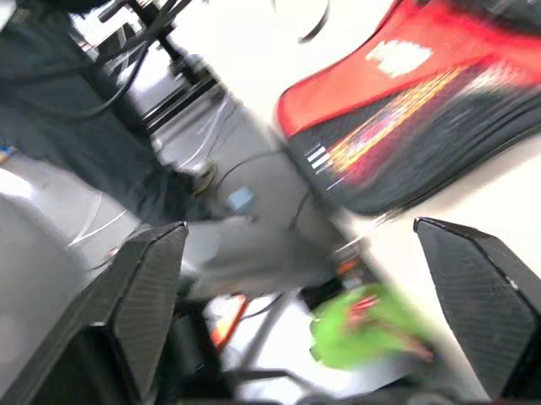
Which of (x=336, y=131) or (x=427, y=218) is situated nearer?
(x=427, y=218)

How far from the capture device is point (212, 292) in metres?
0.405

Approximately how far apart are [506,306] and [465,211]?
0.110m

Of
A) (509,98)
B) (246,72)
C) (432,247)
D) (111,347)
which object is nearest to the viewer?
(111,347)

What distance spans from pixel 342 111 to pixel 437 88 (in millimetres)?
57

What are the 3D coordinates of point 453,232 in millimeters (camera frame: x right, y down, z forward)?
(48, 8, 85)

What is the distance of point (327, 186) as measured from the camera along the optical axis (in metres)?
0.202

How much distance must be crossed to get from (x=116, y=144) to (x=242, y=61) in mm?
669

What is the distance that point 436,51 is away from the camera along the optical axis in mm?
202

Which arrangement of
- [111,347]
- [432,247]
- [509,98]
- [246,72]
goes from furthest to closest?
[246,72] > [509,98] > [432,247] > [111,347]

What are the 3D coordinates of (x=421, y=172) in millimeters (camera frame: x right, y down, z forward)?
(78, -15, 168)

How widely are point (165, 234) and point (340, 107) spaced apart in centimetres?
17.1

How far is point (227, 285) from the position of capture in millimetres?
421

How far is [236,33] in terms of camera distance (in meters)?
0.337

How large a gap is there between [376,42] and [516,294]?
219mm

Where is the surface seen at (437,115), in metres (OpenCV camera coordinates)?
(0.092, -0.047, 0.177)

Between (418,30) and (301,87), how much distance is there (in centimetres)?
8.5

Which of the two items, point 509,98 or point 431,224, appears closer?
point 431,224

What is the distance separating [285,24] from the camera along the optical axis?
11.87 inches

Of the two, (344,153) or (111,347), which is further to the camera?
(344,153)

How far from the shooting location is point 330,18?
27.4 cm

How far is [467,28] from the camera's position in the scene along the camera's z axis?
7.67 inches

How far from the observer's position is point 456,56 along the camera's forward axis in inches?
7.57
